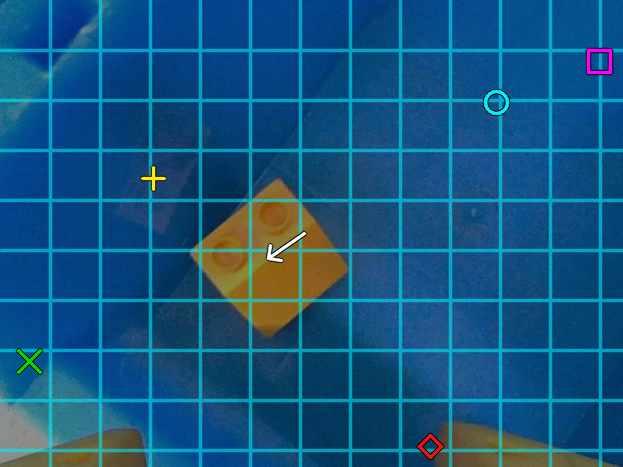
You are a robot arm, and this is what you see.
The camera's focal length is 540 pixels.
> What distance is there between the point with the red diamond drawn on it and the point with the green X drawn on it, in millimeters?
117 millimeters
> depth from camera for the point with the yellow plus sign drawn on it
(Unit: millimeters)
108 millimeters
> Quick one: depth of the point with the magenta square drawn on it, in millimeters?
182 millimeters
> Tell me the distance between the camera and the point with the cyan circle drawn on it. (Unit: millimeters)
180 millimeters
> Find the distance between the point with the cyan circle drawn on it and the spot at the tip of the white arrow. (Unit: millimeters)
96 millimeters
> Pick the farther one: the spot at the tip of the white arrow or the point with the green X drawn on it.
the spot at the tip of the white arrow
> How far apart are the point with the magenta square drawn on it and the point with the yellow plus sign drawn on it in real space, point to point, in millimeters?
154 millimeters
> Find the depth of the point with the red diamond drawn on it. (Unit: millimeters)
164 millimeters
